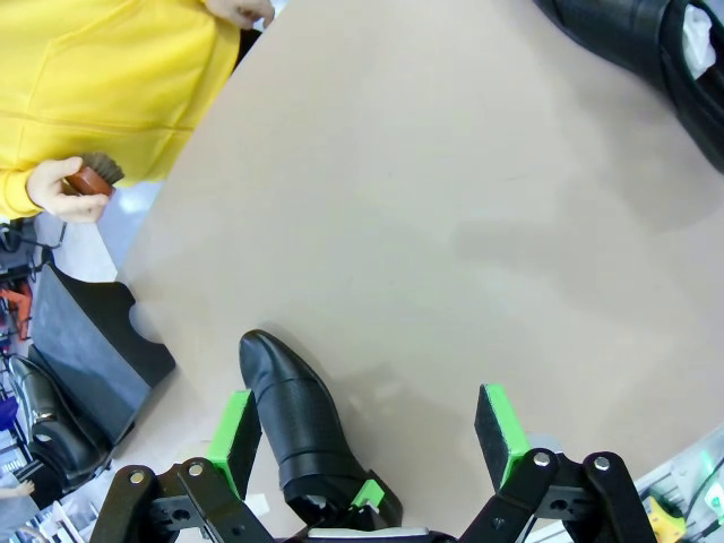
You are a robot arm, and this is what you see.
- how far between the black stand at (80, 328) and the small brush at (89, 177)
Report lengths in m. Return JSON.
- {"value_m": 0.227}
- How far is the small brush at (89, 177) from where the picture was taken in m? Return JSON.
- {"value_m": 0.392}
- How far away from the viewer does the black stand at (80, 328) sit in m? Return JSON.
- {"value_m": 0.486}
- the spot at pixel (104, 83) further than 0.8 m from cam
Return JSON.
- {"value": false}
